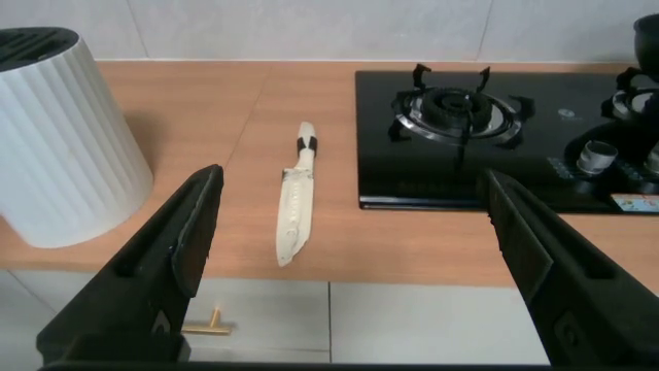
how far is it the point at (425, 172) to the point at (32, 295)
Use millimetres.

519mm

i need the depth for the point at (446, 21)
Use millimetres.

721mm

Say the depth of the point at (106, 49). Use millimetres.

802mm

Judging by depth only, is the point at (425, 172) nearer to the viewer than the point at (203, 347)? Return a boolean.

true

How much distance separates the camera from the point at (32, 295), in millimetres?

412mm

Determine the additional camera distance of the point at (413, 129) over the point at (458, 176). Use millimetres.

82mm

